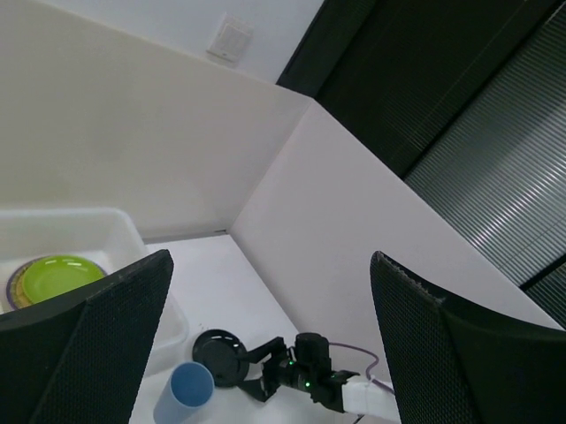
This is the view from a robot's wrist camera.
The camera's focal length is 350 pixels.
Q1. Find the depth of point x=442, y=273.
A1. Around 82.6 cm.

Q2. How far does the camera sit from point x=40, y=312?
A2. Roughly 8.0 cm from the viewpoint.

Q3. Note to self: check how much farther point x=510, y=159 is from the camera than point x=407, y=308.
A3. Estimated 164.0 cm.

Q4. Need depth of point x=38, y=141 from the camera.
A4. That's 64.2 cm.

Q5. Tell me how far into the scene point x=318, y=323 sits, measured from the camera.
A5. 105.4 cm from the camera.

